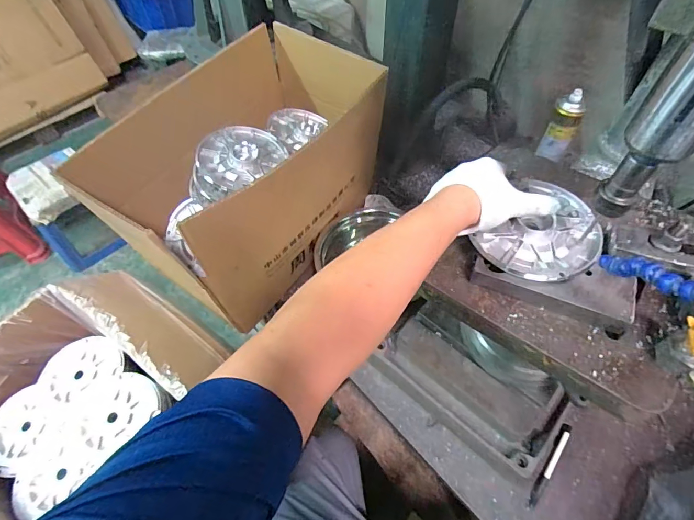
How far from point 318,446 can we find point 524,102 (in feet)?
3.561

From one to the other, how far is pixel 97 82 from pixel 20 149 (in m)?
0.501

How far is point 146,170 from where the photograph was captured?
70.6 centimetres

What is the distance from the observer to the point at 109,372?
660 mm

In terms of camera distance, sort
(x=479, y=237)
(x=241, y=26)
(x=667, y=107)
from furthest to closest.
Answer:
(x=241, y=26)
(x=479, y=237)
(x=667, y=107)

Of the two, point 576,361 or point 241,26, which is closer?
point 576,361

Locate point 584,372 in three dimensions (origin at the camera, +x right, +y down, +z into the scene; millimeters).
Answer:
(223, 106, 368)

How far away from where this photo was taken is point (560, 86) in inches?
42.58

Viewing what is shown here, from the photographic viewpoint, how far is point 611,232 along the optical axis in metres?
0.416

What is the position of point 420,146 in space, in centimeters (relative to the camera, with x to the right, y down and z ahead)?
(17.0, -26.2, 90.9)

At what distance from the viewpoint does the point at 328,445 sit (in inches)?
26.30

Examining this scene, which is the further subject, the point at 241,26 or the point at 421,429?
the point at 241,26

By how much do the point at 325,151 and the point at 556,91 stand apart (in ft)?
2.746

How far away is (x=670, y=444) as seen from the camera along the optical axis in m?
0.612

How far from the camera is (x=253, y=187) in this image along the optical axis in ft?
1.764

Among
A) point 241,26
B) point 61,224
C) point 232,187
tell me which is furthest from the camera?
point 61,224

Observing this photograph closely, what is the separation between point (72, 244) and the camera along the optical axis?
5.083 feet

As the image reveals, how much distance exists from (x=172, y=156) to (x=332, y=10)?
1047 mm

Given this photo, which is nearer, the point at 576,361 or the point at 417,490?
the point at 576,361

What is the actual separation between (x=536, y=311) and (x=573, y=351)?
0.164 feet

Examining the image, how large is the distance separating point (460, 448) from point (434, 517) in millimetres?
486

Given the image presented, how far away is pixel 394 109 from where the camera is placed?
2.708 feet

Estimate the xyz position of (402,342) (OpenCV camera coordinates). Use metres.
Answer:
(0.092, 0.135, 0.647)
